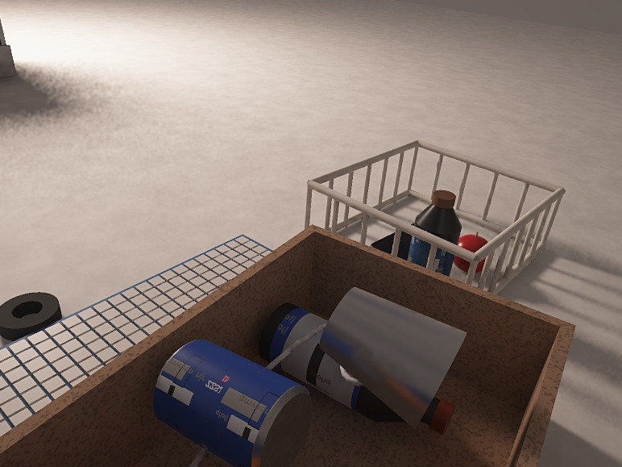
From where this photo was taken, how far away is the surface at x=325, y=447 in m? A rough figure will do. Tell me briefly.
Looks like 0.46 metres.
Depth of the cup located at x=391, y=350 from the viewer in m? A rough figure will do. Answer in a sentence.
I'd say 0.38 metres.
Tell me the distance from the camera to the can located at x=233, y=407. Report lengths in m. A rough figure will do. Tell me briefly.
Close to 0.35 metres.
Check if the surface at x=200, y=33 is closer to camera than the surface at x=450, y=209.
Nope
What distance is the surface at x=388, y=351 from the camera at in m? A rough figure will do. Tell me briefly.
Somewhere near 0.38 metres.
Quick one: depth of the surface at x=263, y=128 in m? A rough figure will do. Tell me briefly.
Maybe 1.26 metres.
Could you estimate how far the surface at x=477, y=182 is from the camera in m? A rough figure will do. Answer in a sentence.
The camera is 1.05 metres from the surface at x=477, y=182.
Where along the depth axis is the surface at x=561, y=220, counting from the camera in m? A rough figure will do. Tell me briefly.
0.92 metres, roughly.
